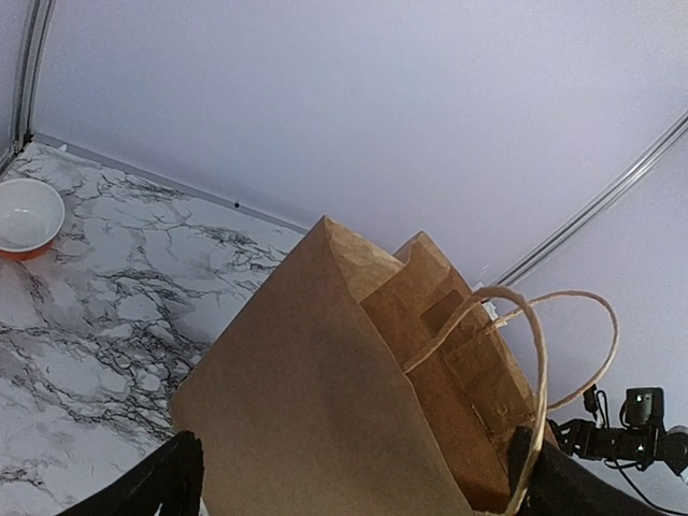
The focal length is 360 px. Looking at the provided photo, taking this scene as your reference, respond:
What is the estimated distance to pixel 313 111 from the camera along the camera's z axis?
548 mm

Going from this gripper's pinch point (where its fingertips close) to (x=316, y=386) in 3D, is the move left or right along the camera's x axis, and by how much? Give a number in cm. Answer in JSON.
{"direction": "left", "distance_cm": 2.0}

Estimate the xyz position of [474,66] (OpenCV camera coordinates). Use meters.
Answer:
(0.207, -0.332, 0.521)

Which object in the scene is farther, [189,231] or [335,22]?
[189,231]

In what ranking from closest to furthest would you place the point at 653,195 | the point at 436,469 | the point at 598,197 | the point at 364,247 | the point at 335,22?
the point at 436,469
the point at 364,247
the point at 335,22
the point at 653,195
the point at 598,197

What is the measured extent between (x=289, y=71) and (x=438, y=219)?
0.454 meters

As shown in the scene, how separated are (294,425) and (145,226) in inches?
16.36

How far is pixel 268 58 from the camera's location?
0.468 metres

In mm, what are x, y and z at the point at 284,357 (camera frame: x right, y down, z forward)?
(-40, 55, 211)

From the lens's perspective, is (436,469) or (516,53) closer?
(436,469)

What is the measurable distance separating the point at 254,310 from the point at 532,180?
0.724 m

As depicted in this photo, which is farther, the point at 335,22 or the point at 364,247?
the point at 335,22

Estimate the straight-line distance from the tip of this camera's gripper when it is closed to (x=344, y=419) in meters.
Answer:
0.088

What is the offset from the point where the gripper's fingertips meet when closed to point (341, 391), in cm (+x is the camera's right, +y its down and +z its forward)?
(-0.6, 1.2, 8.5)

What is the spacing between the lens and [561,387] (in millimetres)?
776

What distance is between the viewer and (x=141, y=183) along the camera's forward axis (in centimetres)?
51.9

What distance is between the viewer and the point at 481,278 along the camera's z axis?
0.995 meters

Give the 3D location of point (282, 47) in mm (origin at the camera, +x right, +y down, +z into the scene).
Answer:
(-100, -316, 459)

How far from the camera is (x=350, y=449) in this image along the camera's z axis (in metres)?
0.172

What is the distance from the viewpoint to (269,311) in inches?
8.72

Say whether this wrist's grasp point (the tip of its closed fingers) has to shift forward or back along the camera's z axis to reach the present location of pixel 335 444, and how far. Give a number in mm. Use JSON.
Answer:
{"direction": "forward", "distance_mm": 87}

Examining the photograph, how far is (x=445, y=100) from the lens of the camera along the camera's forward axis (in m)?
0.567

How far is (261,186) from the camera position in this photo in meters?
0.642

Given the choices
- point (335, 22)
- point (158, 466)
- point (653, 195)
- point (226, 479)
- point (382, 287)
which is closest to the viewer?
point (158, 466)

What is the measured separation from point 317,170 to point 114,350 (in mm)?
448

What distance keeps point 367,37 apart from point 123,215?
44.7 centimetres

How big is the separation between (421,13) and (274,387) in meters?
0.528
